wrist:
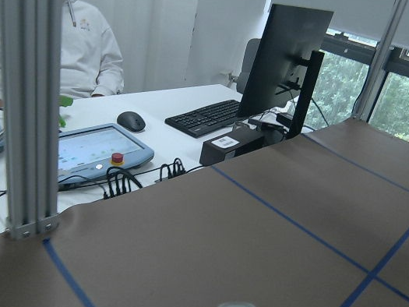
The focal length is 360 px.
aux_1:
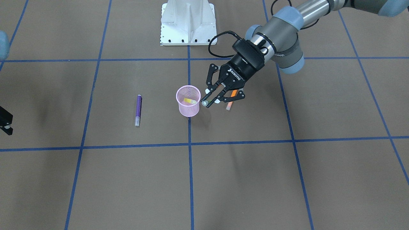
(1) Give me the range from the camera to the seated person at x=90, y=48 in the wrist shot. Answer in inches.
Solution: It's roughly 62.0 inches from the lens.
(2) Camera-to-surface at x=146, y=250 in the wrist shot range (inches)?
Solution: It's roughly 22.9 inches from the lens.
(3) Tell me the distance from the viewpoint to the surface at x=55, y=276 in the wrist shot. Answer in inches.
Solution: 19.7 inches or so.
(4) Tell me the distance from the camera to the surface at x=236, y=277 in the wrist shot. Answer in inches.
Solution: Looks like 22.2 inches.
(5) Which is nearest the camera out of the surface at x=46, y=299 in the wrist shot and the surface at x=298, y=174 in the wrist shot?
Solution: the surface at x=46, y=299 in the wrist shot
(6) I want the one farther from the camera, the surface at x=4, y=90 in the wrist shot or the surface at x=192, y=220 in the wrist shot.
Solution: The surface at x=192, y=220 in the wrist shot is the farther one.
